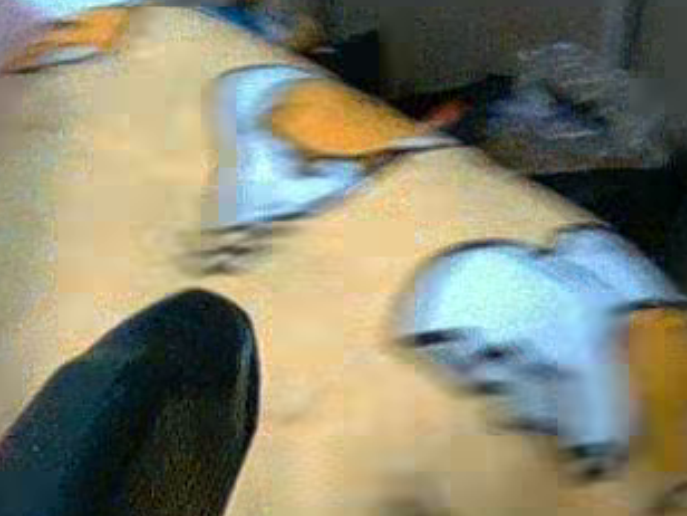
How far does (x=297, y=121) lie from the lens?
0.55 m

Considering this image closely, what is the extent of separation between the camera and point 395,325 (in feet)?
1.34

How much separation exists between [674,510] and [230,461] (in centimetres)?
37.3

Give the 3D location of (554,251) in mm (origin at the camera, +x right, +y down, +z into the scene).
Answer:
(105, -4, 449)

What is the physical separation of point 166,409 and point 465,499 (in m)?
0.30

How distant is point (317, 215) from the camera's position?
478 millimetres

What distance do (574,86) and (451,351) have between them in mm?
903

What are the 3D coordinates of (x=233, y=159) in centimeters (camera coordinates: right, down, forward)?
(-6.1, -5.6, 52.6)

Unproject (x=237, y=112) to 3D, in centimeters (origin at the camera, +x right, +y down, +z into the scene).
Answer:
(-6.3, -8.8, 56.4)

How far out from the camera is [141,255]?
46.3cm

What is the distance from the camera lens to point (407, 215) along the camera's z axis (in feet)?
1.55

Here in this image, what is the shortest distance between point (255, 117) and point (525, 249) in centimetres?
19.7

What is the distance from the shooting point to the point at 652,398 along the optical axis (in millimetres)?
416

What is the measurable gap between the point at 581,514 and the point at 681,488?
0.256 feet

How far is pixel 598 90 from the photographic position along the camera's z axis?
119.5 centimetres

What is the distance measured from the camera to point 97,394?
7.9cm

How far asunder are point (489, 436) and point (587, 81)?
3.042 ft

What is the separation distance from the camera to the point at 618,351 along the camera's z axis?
415 millimetres
